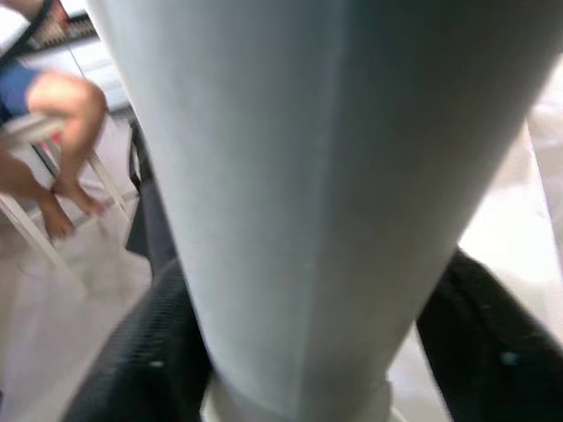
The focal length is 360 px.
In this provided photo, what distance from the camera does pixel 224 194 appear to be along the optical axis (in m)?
0.05

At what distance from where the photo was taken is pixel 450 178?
4.7 cm

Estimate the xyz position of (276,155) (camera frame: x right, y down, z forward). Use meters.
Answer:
(-0.001, -0.007, 0.044)

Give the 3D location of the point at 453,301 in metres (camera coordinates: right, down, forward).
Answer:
(0.032, 0.017, 0.066)

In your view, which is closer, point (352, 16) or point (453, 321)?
point (352, 16)

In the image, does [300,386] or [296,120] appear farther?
[300,386]

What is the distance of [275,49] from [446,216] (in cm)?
3.4

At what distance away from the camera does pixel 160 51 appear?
0.141 feet

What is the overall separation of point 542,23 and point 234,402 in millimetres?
75

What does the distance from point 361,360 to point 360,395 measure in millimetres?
10

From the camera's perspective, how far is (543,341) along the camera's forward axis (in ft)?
0.19

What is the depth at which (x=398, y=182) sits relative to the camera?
4.5 centimetres

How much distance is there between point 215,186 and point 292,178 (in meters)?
0.01

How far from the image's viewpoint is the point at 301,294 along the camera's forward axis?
55mm

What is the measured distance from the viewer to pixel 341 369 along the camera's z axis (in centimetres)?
6.1

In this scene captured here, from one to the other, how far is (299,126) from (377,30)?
0.01m

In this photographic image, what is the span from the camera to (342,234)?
0.160 ft

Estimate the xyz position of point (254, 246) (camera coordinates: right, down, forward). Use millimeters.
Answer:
(-4, 6, 52)

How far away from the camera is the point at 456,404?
68 millimetres
